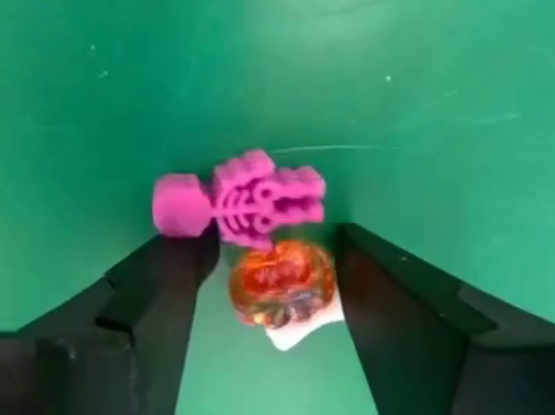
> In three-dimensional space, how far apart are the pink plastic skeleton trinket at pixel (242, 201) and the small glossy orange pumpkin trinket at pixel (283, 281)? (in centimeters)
2.2 cm
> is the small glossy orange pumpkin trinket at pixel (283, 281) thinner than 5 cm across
yes
